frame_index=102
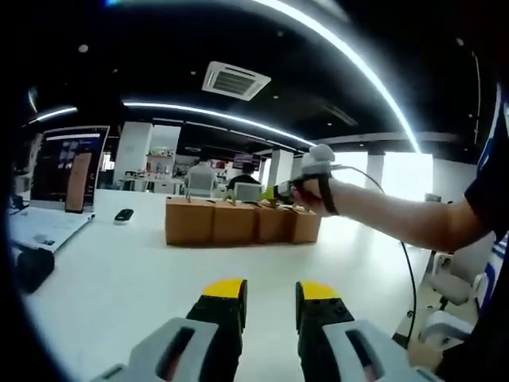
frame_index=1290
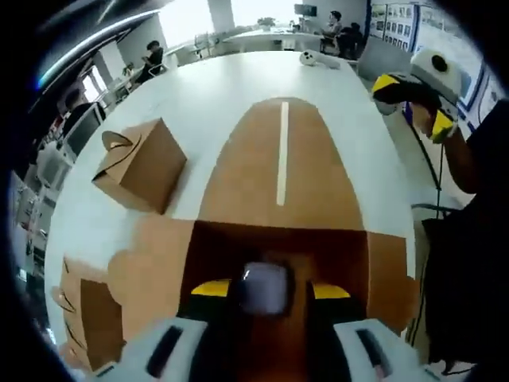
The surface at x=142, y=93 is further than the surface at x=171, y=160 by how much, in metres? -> 0.30 metres
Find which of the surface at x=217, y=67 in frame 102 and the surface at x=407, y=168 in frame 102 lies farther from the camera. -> the surface at x=407, y=168 in frame 102
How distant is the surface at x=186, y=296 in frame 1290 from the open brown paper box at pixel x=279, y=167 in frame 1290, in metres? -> 0.09 metres
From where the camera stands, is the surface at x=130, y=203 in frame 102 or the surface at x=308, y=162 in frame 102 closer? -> the surface at x=308, y=162 in frame 102
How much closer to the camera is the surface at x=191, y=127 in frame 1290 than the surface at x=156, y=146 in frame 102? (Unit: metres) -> 2.93 metres
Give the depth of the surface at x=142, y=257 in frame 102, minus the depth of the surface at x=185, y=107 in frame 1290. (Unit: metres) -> -0.10 metres
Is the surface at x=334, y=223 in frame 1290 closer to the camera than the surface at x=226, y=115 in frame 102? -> yes
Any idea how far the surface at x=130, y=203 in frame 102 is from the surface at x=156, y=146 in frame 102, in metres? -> 3.63 metres
